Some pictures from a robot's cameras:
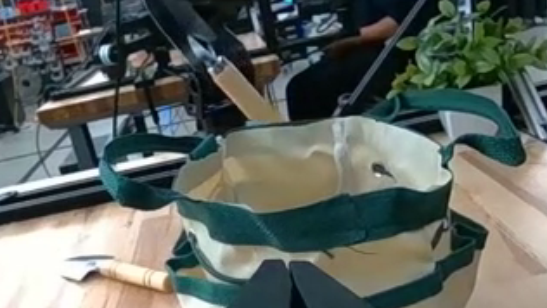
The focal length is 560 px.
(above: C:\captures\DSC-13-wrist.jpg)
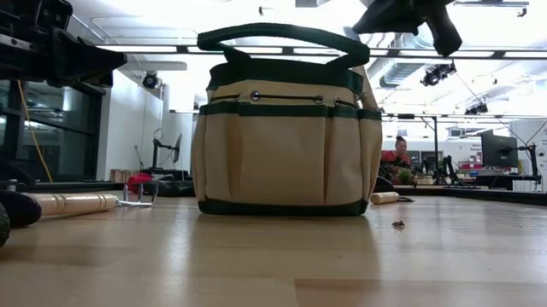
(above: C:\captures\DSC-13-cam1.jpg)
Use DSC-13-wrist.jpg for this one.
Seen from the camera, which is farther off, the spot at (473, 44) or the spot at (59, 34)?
The spot at (59, 34).

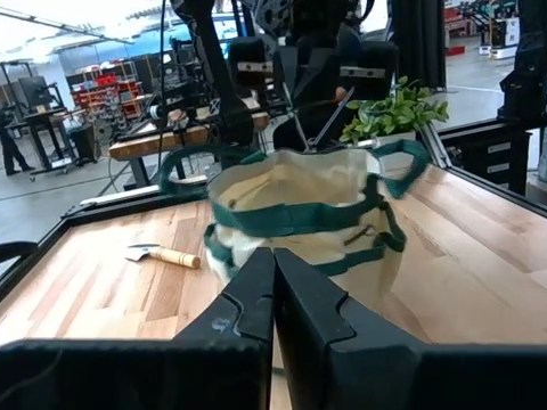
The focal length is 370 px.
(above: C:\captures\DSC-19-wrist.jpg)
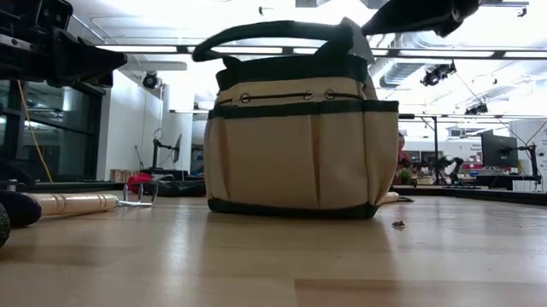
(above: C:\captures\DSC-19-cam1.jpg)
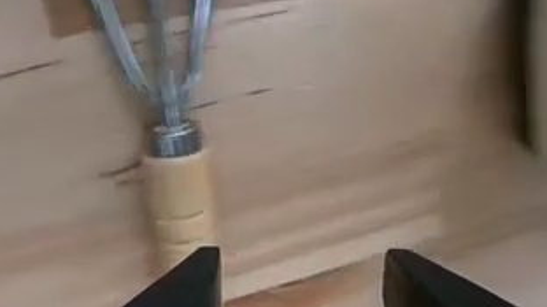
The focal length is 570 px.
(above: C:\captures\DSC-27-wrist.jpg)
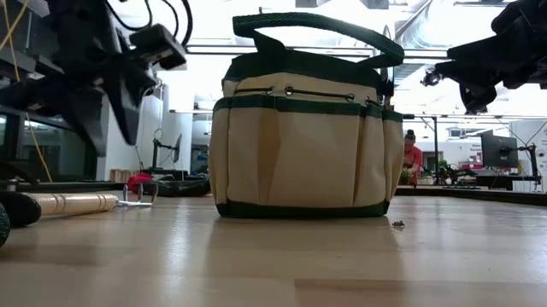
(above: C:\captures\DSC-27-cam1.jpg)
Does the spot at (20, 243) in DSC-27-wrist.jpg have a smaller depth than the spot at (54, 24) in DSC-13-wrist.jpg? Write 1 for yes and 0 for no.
1

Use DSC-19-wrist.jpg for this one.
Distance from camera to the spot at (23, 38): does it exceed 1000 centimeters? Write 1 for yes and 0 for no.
0

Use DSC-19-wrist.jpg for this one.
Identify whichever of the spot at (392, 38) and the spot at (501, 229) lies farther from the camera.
The spot at (392, 38).

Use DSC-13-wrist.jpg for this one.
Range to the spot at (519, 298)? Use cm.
42 centimeters.

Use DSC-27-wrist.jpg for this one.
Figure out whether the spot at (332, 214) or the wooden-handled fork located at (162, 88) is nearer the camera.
The wooden-handled fork located at (162, 88).

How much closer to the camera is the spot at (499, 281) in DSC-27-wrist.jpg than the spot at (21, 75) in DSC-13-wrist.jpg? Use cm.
453 centimeters.

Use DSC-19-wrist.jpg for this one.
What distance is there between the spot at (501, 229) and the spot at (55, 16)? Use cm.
526 centimeters.

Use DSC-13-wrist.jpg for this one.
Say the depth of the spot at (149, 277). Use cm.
52 centimeters.

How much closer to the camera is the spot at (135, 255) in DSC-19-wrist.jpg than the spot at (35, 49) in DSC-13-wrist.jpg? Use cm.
418 centimeters.

